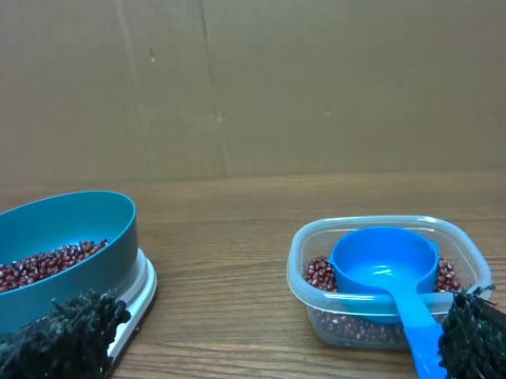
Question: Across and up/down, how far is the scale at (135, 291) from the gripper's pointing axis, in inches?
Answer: To center the scale at (135, 291) on the tool axis, the gripper moves 5.7 in to the left and 6.2 in down.

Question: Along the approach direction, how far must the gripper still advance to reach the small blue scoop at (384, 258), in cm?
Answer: Around 20.1 cm forward.

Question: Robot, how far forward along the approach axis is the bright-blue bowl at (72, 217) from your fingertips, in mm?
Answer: Something like 265 mm.

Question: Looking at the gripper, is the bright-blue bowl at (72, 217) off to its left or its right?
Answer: It's left for the bright-blue bowl at (72, 217).

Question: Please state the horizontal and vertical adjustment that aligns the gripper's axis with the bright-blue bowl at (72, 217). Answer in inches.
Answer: The sideways and vertical offset from the gripper's axis to the bright-blue bowl at (72, 217) is 9.6 in to the left and 4.7 in down.

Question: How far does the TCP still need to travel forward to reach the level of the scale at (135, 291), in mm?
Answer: 186 mm forward.

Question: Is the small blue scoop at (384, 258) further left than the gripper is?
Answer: No.

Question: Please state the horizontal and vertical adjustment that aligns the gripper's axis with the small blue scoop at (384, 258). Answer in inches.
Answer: The sideways and vertical offset from the gripper's axis to the small blue scoop at (384, 258) is 3.8 in to the right and 5.0 in down.

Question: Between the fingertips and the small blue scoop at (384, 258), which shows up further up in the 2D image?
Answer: The small blue scoop at (384, 258) is further up in the 2D image.

